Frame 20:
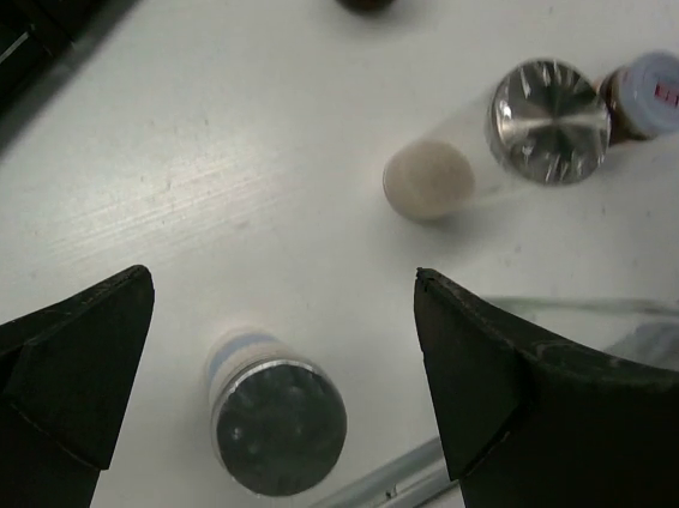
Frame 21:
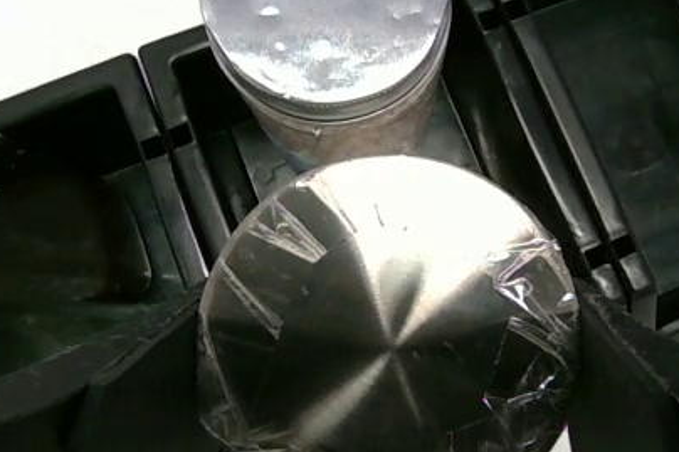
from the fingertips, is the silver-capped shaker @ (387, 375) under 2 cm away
no
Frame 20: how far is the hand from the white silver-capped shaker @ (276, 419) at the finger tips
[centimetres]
7.9
